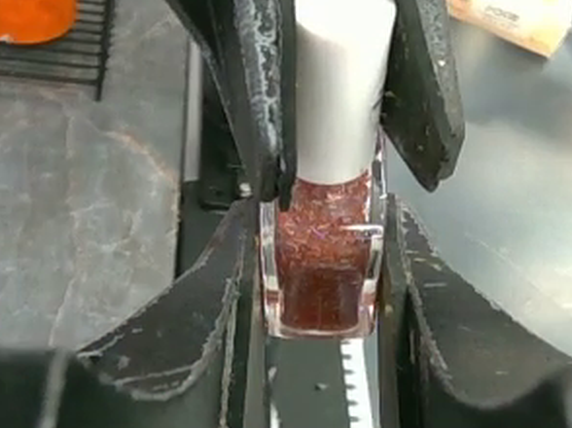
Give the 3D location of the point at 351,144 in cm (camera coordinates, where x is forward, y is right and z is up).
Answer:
(11.7, 1.0, 1.1)

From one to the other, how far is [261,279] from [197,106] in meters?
0.532

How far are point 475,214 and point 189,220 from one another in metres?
0.245

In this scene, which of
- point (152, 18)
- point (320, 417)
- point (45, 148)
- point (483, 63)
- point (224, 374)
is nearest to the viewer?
point (224, 374)

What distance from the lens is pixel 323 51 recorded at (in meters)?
0.103

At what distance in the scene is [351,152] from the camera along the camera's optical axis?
11.8cm

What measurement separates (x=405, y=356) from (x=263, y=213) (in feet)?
0.104

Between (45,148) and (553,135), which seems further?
(553,135)

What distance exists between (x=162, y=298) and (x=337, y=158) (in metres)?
0.034

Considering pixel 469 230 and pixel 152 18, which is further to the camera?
pixel 152 18

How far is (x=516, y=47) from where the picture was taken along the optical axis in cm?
81.0

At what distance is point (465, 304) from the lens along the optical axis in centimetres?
10.4

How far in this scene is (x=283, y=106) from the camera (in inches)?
4.25

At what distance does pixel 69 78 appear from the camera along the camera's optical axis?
63.1 centimetres

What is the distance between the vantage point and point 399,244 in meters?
0.131

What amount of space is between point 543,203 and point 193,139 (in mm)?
317

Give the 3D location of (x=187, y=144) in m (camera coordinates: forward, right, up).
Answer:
(0.623, -0.079, 0.057)

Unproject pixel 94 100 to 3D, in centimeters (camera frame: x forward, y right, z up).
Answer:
(62.9, -15.7, 9.4)

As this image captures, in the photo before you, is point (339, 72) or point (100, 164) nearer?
point (339, 72)

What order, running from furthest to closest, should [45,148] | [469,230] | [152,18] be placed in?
[152,18], [469,230], [45,148]

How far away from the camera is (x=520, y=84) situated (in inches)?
30.47

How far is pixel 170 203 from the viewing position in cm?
58.9

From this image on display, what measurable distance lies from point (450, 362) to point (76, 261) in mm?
486
